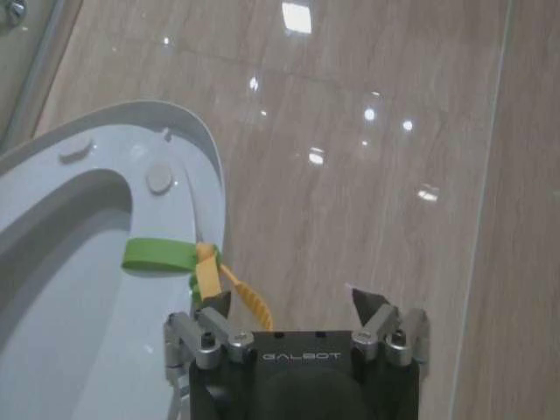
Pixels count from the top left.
camera-nearest of the spot at pixel (x=427, y=45) and the spot at pixel (x=55, y=188) = spot at pixel (x=55, y=188)
distant one of the spot at pixel (x=511, y=132), the spot at pixel (x=272, y=38) = spot at pixel (x=272, y=38)
the spot at pixel (x=532, y=271) depth from viewpoint (centimetres) = 33.1
farther from viewpoint the spot at pixel (x=500, y=56) vs the spot at pixel (x=452, y=337) = spot at pixel (x=500, y=56)
spatial distance the spot at pixel (x=272, y=38) to the spot at pixel (x=532, y=271) (centimetres) = 60.0
the spot at pixel (x=511, y=132) to the spot at pixel (x=427, y=45) straight line (centimetres) = 22.8
